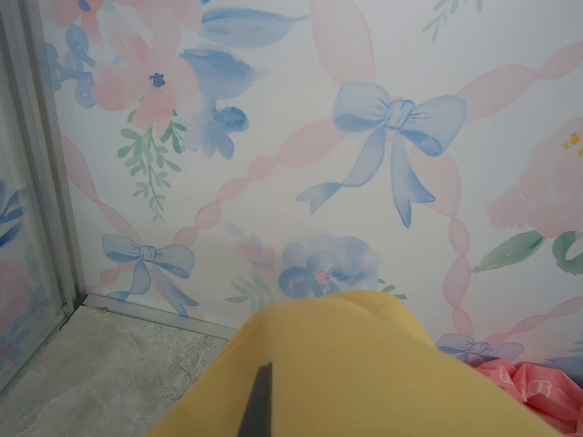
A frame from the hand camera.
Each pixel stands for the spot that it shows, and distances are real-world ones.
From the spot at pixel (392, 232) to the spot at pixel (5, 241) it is fifty centimetres.
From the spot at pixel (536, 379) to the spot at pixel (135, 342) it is sixty-four centimetres.
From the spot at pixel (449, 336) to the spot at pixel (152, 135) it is fifty-four centimetres.
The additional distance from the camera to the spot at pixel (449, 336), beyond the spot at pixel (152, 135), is fifteen centimetres.
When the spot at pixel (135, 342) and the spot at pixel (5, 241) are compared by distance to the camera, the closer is the spot at pixel (5, 241).
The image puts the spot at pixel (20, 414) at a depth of thirty centimetres.
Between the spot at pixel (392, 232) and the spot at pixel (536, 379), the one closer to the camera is the spot at pixel (392, 232).
